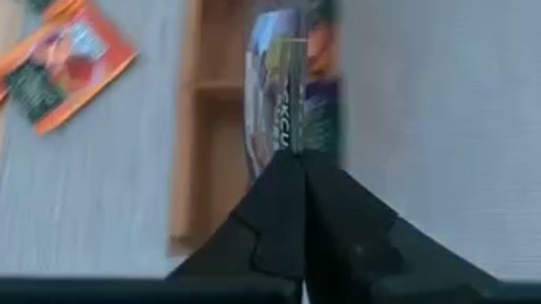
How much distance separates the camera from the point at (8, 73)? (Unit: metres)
0.318 metres
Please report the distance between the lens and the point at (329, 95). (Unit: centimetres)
23.2 centimetres
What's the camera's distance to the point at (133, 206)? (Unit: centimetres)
29.4 centimetres
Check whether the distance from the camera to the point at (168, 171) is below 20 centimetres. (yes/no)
no
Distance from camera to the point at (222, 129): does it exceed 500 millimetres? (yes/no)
no
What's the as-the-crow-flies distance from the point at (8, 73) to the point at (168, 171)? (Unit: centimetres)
12.7 centimetres
